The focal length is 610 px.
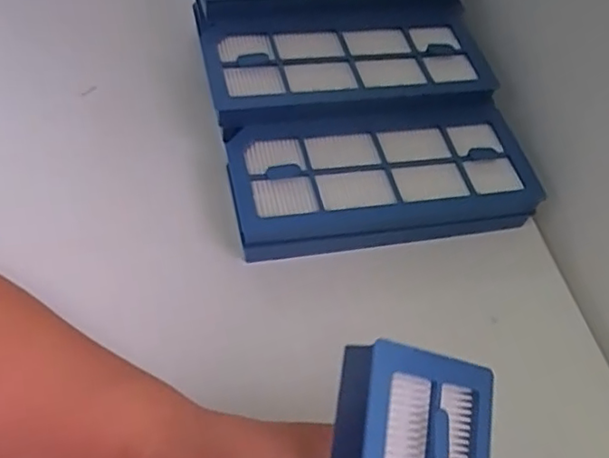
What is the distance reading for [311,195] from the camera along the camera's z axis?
1.327ft

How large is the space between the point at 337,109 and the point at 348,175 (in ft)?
0.158

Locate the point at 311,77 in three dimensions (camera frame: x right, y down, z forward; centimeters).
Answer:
(0.5, -10.8, 43.5)

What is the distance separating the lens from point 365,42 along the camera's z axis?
18.34 inches

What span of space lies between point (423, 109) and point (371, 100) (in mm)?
41

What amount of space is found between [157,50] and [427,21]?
217mm

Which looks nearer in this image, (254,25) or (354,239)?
(354,239)

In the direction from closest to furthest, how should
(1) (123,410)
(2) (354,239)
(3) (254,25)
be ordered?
(1) (123,410), (2) (354,239), (3) (254,25)

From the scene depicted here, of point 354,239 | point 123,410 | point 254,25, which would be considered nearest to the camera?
point 123,410

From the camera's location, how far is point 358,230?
0.391 meters

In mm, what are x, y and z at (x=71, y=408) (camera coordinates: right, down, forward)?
(-99, 76, 260)

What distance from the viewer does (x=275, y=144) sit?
16.24 inches

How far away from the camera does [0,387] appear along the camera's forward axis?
0.262 metres

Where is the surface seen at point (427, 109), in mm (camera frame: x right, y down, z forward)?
(88, -85, 432)

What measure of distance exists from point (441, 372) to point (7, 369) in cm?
18.5

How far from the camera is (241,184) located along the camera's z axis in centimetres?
39.1

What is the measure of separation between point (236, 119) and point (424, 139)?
0.138 metres

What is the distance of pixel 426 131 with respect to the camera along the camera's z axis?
1.437 ft

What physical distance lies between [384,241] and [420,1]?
0.637 ft

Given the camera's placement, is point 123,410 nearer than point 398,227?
Yes

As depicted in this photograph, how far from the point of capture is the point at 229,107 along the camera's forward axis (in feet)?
1.303

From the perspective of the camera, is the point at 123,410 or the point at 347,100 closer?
the point at 123,410

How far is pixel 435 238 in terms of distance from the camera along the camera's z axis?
41.9cm
